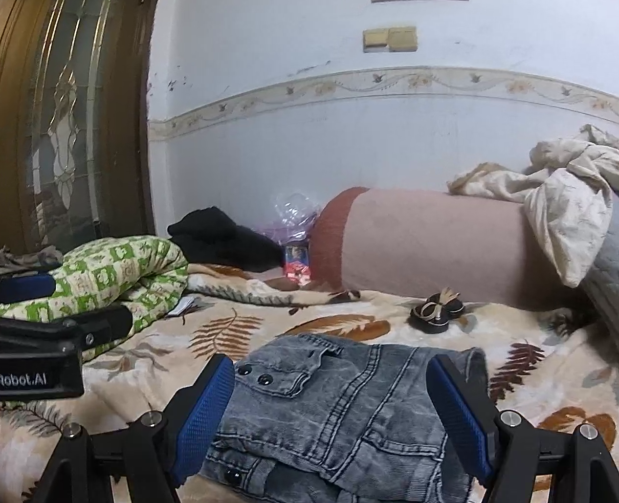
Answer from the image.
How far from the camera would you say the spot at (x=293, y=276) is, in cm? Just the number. 68.8
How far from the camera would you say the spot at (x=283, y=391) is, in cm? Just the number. 22.9
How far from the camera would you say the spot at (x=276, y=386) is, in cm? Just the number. 24.0
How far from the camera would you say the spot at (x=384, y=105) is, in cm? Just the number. 80.4
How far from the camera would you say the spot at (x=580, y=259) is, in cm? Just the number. 31.8
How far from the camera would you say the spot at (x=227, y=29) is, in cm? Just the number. 95.1
